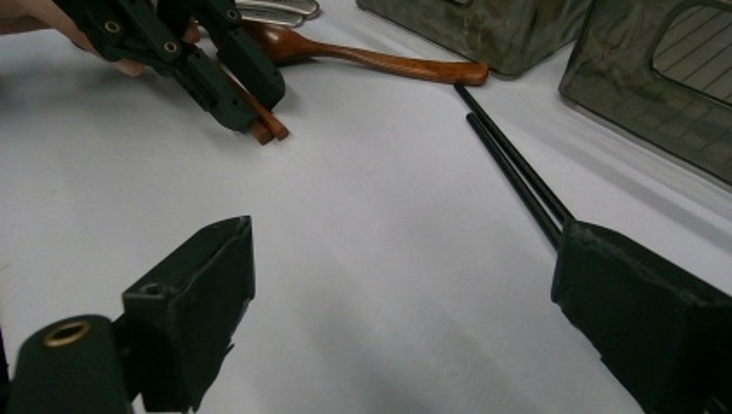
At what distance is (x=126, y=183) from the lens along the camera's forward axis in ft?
0.637

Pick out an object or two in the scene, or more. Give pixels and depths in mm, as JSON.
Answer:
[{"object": "black chopsticks", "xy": [515, 163], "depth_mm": 177}]

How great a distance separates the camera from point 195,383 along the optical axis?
0.062m

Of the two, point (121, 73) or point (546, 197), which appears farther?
point (121, 73)

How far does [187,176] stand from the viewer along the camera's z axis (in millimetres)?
193

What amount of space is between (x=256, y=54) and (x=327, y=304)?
0.138 metres

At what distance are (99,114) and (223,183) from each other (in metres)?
0.118

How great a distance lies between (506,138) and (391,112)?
0.205ft

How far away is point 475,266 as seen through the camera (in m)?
0.146

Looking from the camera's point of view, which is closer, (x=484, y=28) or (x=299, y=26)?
(x=484, y=28)

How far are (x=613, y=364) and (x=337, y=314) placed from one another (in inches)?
3.50

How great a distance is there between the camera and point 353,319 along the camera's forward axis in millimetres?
138

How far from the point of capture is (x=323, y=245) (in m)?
0.159

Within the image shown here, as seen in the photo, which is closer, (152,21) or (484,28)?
(152,21)

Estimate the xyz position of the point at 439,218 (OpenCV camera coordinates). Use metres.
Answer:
(0.032, 0.005, 0.162)

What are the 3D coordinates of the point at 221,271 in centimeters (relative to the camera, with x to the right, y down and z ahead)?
(-2.7, 1.2, 7.1)

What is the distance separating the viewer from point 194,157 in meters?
0.201

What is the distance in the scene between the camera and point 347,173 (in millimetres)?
183
